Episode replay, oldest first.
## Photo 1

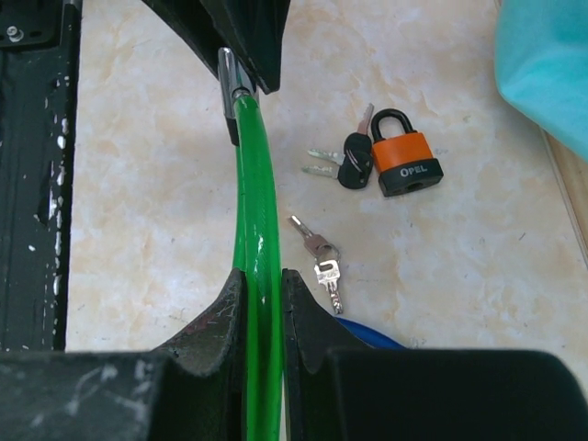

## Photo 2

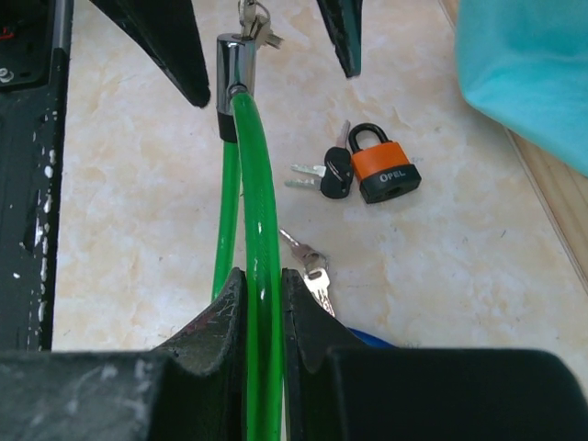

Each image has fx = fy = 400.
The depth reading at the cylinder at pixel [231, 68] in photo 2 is 0.205 metres.
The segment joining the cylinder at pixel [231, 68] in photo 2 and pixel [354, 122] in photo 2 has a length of 0.178 metres.
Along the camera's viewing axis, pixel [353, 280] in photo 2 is 0.308 metres out.
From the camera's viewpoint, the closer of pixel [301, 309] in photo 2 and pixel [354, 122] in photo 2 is pixel [301, 309] in photo 2.
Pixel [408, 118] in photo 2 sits 0.361 metres from the camera.
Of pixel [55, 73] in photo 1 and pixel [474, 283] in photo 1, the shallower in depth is pixel [474, 283] in photo 1.
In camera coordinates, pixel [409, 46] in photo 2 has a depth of 0.392 metres.
